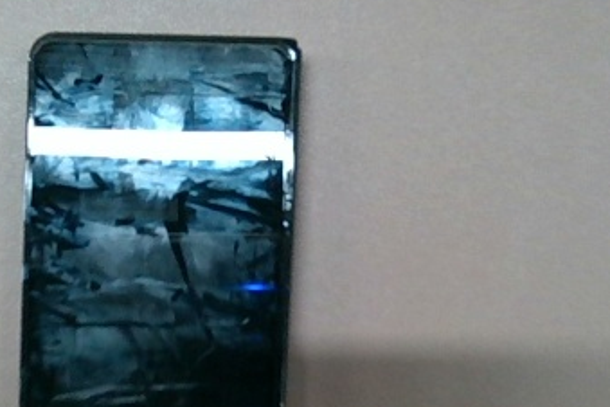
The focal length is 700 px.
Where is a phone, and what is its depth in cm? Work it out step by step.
Location: (159, 135)
Edges: (22, 325), (286, 333)
Apparent size = √((286 - 22)² + (333 - 325)²) = 264 px
Physical size ≈ 7.0 cm
Depth = focal length · physical size / apparent size = 700 · 7.0 / 264 = 18.6 cm
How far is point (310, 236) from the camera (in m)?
0.194
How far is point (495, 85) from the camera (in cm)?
18.9
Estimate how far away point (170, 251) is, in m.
0.181
